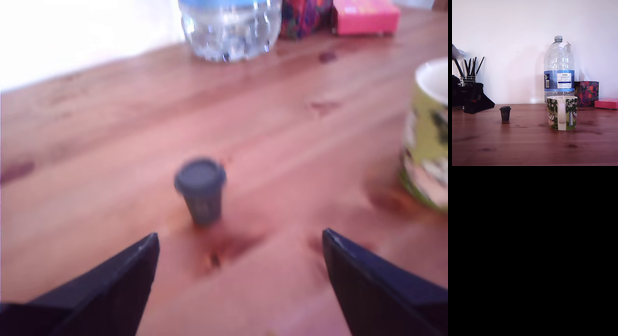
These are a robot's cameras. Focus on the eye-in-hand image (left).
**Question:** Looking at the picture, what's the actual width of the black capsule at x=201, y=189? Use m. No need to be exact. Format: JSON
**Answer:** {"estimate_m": 0.03}

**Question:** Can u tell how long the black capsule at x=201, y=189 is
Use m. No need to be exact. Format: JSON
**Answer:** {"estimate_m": 0.05}

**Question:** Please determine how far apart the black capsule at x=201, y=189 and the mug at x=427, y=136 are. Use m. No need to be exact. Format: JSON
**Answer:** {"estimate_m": 0.15}

